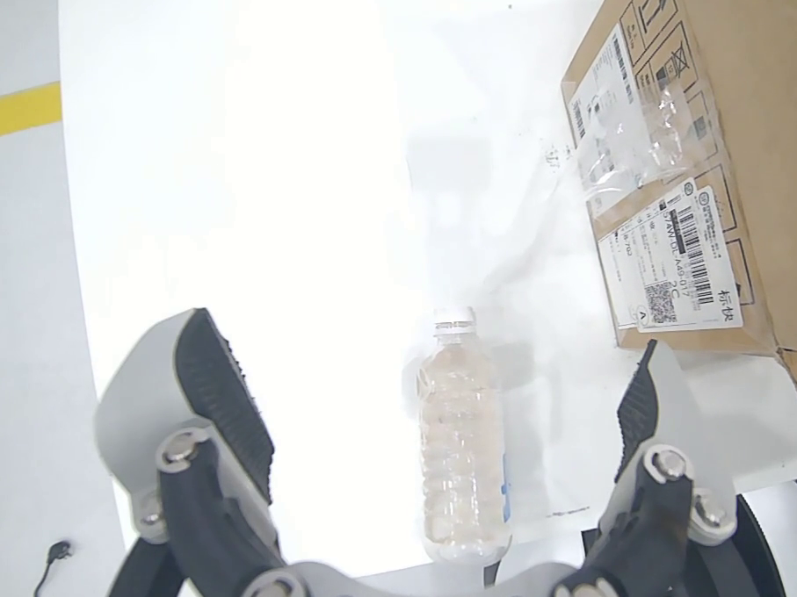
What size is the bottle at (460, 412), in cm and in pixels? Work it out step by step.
Real size ≈ 17.5 cm
Edges: (456, 312), (468, 564)
Size in pixels = √((468 − 456)² + (564 − 312)²) = 252 px
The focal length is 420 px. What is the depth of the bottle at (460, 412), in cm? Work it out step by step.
Distance = focal length × real size ÷ size in pixels = 420 × 17.5 ÷ 252 = 29.2 cm
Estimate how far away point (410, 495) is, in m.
0.341
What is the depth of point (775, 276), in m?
0.179
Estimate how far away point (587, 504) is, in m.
0.349
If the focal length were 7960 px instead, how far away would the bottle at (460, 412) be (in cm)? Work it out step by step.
Distance = focal length × real size ÷ size in pixels = 7960 × 17.5 ÷ 252 = 552.8 cm
